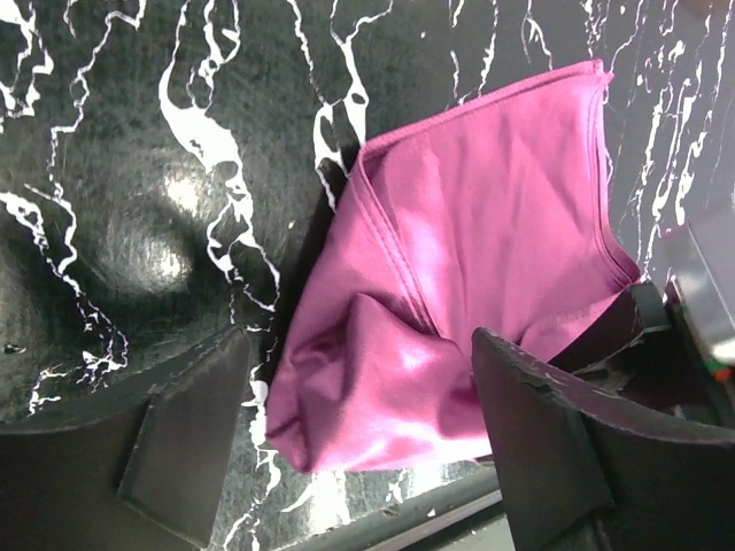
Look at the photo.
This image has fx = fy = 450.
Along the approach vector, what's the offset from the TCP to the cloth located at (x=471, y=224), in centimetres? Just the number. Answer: 8.7
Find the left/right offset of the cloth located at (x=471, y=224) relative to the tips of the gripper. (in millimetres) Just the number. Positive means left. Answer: -53
